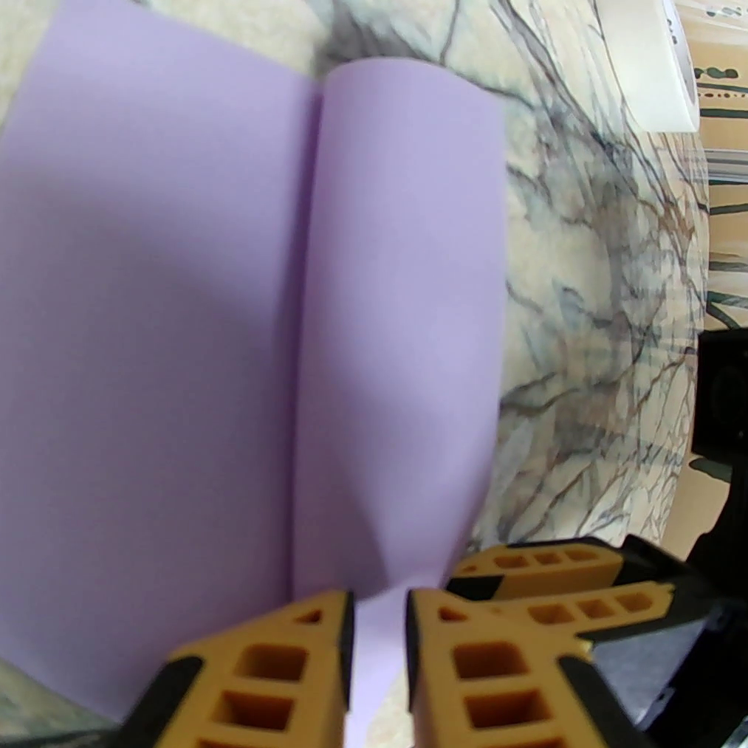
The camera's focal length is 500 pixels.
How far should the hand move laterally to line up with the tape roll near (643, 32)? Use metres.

0.146 m right.

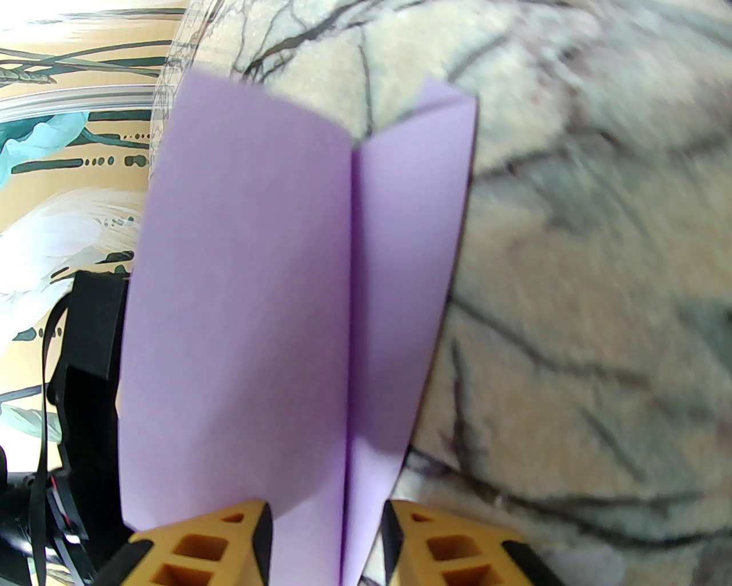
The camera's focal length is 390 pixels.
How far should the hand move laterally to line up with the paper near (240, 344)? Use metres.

0.023 m left.

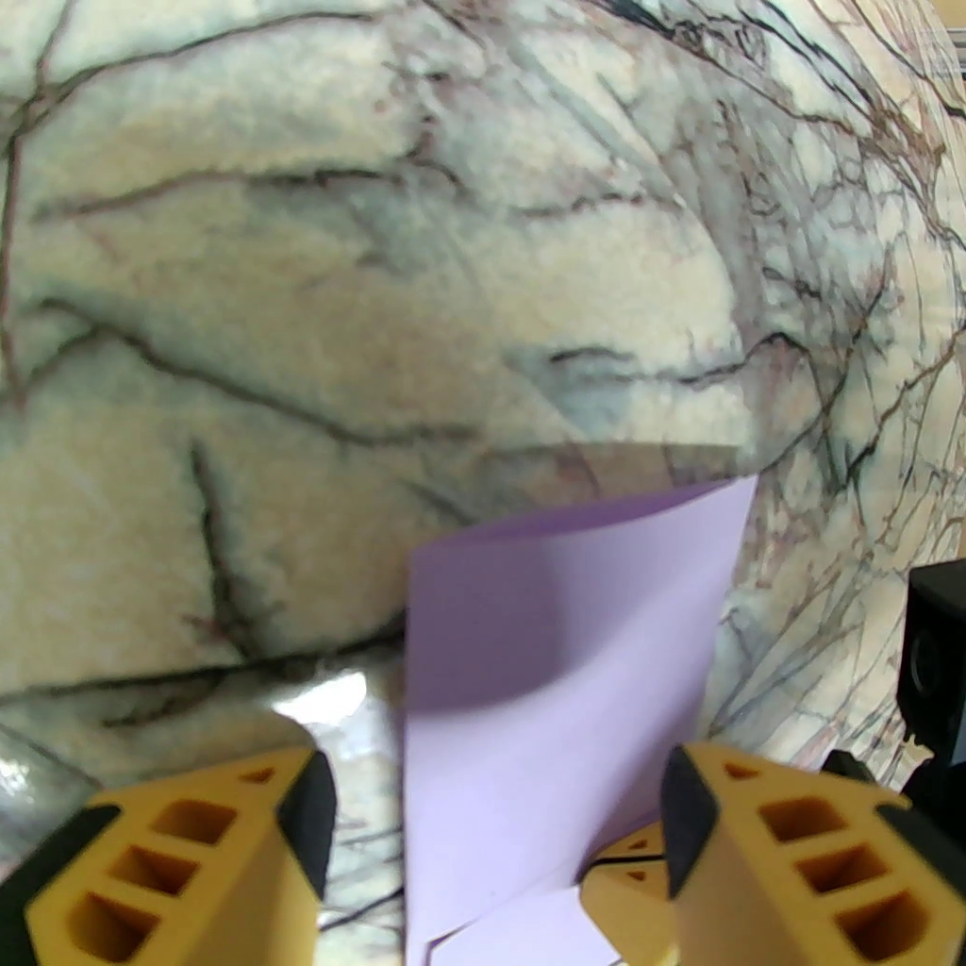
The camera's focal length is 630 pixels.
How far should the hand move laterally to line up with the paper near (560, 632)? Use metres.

0.018 m right.

